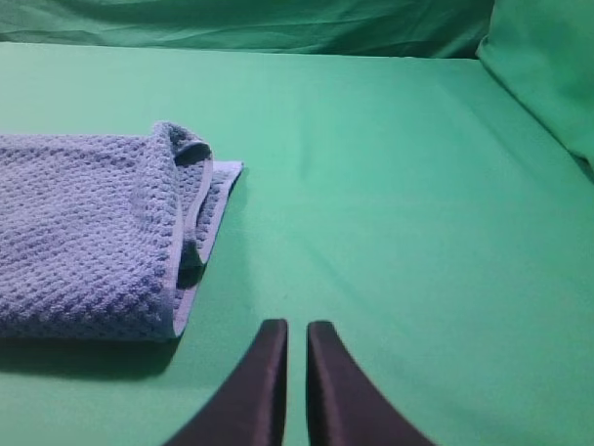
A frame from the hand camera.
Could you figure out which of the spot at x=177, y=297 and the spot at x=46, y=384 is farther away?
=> the spot at x=177, y=297
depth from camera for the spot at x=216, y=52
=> 25.7 inches
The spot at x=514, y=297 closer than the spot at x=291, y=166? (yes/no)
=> yes
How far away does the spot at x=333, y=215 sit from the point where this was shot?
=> 14.5 inches
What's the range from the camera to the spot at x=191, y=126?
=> 18.9 inches
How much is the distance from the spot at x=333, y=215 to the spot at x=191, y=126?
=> 7.8 inches
